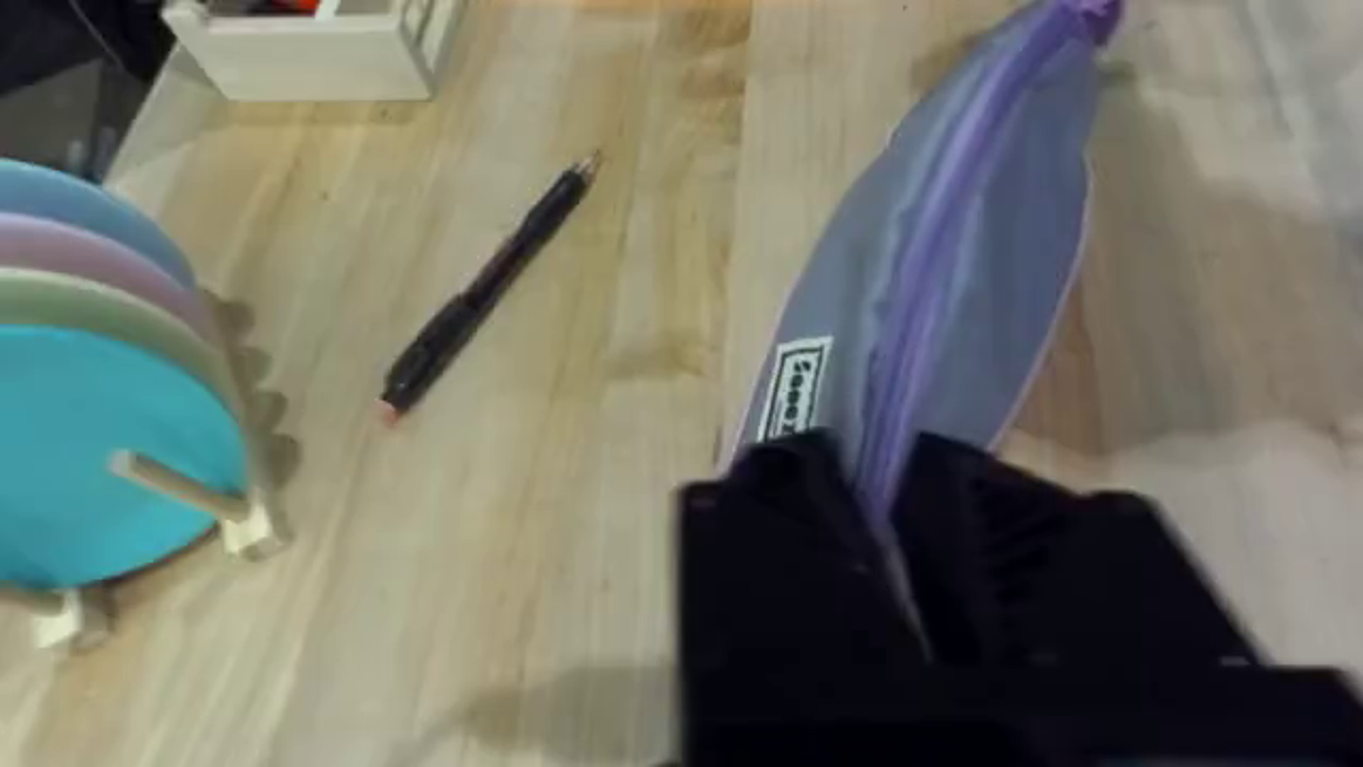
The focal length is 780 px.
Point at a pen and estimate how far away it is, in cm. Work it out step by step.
Location: (488, 288)
Edges: (387, 403), (595, 158)
Span in the image = sqrt((595 - 387)^2 + (403 - 158)^2) = 321 px
Actual span ≈ 14.3 cm
Distance from the camera = focal length * actual span / span in the image = 780 * 14.3 / 321 = 34.7 cm
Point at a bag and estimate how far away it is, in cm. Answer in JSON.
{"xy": [935, 278], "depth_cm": 19.2}
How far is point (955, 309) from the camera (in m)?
0.195
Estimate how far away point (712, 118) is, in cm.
35.7
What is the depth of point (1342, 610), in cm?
23.9
